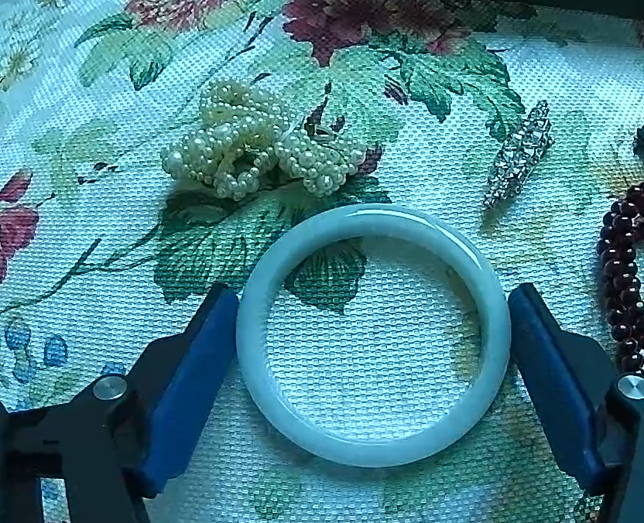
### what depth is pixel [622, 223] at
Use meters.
About 0.116 m.

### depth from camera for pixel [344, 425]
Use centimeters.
About 11.8 cm from the camera.

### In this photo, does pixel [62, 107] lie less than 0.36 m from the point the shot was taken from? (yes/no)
yes

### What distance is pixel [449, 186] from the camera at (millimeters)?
About 140 mm from the camera.

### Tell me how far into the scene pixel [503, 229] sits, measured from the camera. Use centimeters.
About 13.3 cm from the camera.

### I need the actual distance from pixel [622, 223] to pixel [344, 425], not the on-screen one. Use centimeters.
Just about 9.4 cm.

